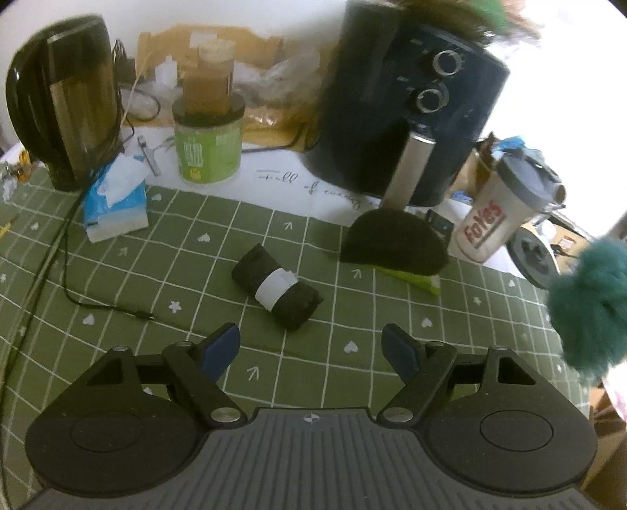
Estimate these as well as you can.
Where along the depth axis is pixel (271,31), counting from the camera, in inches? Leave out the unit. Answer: 20.2
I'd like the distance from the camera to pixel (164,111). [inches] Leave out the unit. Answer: 18.1
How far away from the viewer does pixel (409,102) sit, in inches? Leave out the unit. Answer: 11.3
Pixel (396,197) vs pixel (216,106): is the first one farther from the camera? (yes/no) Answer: yes
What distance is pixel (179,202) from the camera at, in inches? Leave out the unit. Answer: 13.9
